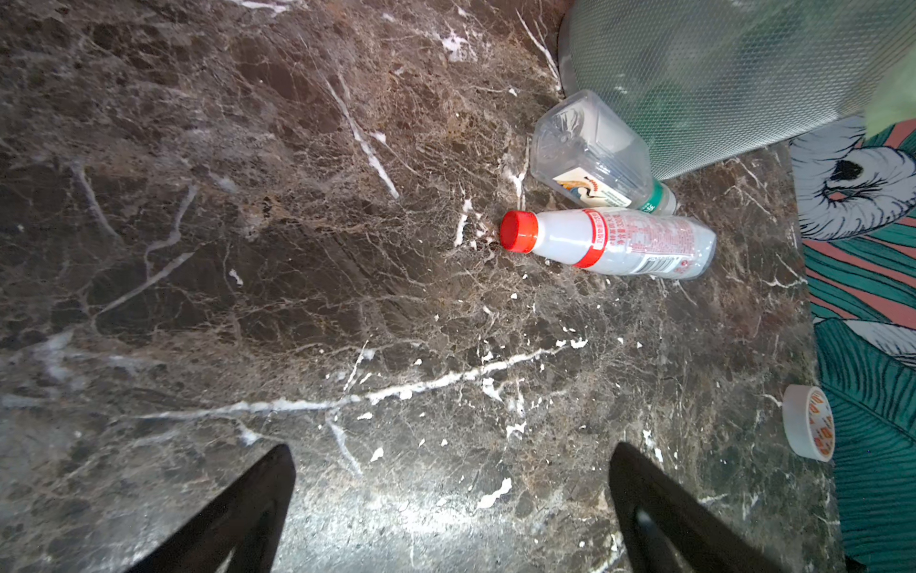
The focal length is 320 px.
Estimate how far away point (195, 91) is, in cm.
18.1
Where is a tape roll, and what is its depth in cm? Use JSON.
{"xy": [809, 423], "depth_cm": 42.7}
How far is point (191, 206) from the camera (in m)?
0.172
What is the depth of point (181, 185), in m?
0.171
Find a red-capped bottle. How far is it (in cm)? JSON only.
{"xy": [614, 242], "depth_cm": 25.5}
